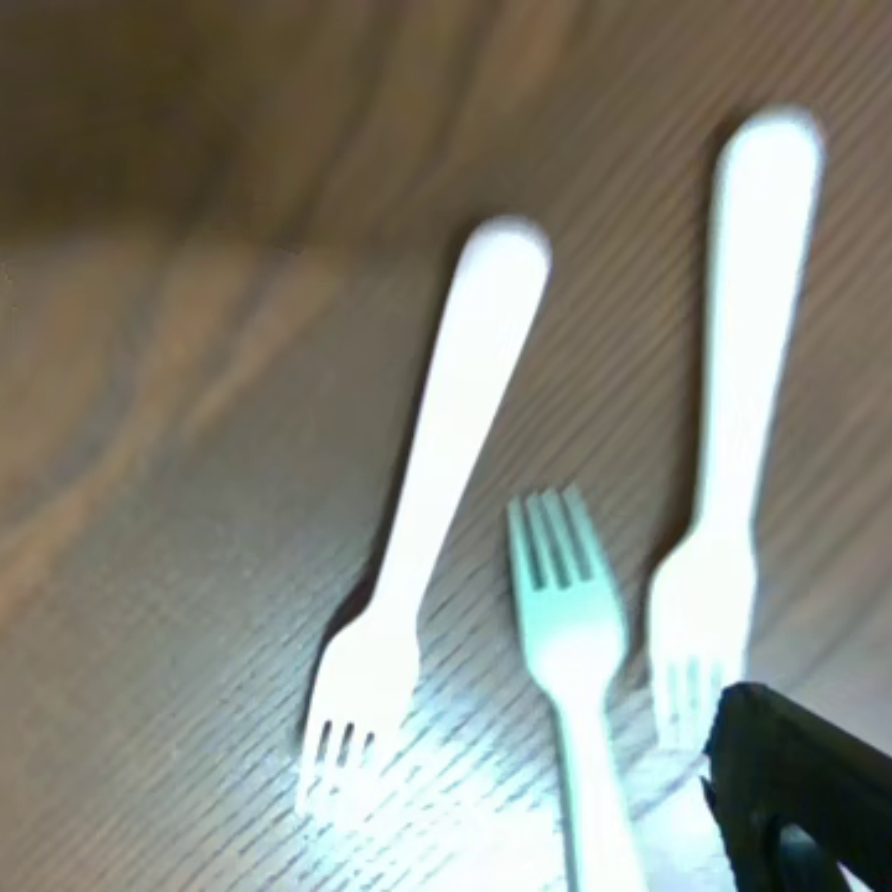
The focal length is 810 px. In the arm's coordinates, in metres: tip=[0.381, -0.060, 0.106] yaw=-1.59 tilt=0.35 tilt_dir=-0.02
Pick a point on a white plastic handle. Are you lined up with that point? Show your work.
White plastic handle: pixel (501, 271)
Going straight down, the gripper lands at: (329, 536)
Error right in the picture ≈ 0.042 m
Error up in the picture ≈ 0.069 m
Picture right, in the arm's axes = (cos(yaw), sin(yaw)) = (cos(-1.59), sin(-1.59)) = (-0.019, -1.000)
Picture up, in the arm's axes = (-sin(yaw), cos(yaw)) = (1.000, -0.019)
Move = error right × picture right + error up × picture up = 0.042 × (-0.019, -1.000) + 0.069 × (1.000, -0.019) = (0.068, -0.043) m
New position = tip + move = (0.381, -0.060) + (0.068, -0.043) = (0.449, -0.103) m
Length of the move = √(0.068² + (-0.043)²) = 0.080 m
Lined up (within 0.02 m)? 0.080 ≥ 0.02, so no
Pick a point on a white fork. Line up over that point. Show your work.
White fork: pixel (771, 159)
Going straight down, the gripper lands at: (329, 536)
Error right in the picture ≈ 0.110 m
Error up in the picture ≈ 0.098 m
Picture right, in the arm's axes = (cos(yaw), sin(yaw)) = (cos(-1.59), sin(-1.59)) = (-0.019, -1.000)
Picture up, in the arm's axes = (-sin(yaw), cos(yaw)) = (1.000, -0.019)
Move = error right × picture right + error up × picture up = 0.110 × (-0.019, -1.000) + 0.098 × (1.000, -0.019) = (0.096, -0.112) m
New position = tip + move = (0.381, -0.060) + (0.096, -0.112) = (0.477, -0.172) m
Length of the move = √(0.096² + (-0.112)²) = 0.148 m
Already lined up (within 0.02 m)? 0.148 ≥ 0.02, so no
